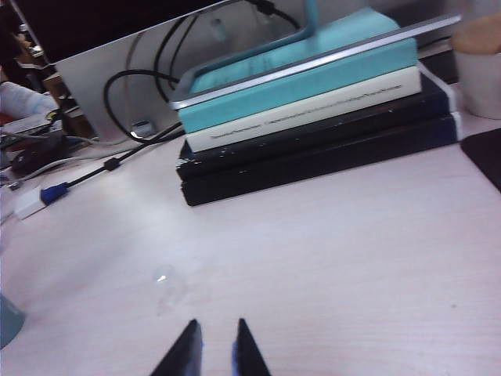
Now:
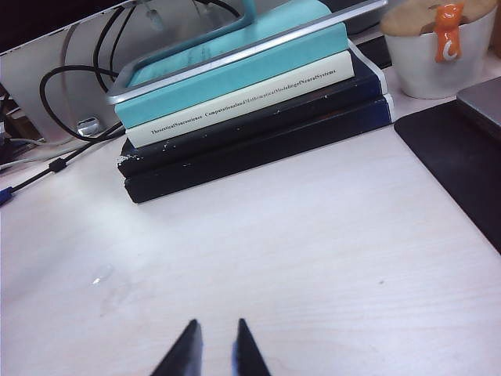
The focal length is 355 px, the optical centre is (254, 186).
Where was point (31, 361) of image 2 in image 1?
[89, 353]
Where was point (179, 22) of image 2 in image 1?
[239, 32]
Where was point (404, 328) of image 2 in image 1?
[481, 357]
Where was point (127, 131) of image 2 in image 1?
[188, 135]
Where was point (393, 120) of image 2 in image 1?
[460, 138]
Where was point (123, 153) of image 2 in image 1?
[181, 157]
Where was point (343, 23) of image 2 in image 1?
[413, 38]
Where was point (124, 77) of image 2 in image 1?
[186, 83]
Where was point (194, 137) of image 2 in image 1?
[252, 145]
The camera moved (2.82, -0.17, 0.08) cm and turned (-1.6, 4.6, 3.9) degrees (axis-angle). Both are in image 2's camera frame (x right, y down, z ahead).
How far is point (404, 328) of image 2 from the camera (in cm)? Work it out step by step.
Same point in image 1: (481, 357)
Lens distortion: small
With the camera's turn undone = (481, 357) rotated by (1.6, -4.6, -3.9) degrees = (450, 323)
Disparity in x = 450 - 404 = 46 px
Pixels from centre = 450 - 254 = 196 px
Depth = (focal length * move right - pixels from centre * move ahead) / disparity = (355 * 2.82 - 196 * 0.08) / 46 = (1001.1 - 15.68) / 46 = 985.42 / 46 = 21.4 cm
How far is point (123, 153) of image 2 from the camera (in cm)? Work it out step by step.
Same point in image 1: (181, 157)
Lens distortion: small
With the camera's turn undone = (181, 157) rotated by (1.6, -4.6, -3.9) degrees = (148, 152)
Disparity in x = 148 - 123 = 25 px
Pixels from centre = 148 - 254 = -106 px
Depth = (focal length * move right - pixels from centre * move ahead) / disparity = (355 * 2.82 - (-106) * 0.08) / 25 = (1001.1 - (-8.48)) / 25 = 1009.58 / 25 = 40.4 cm
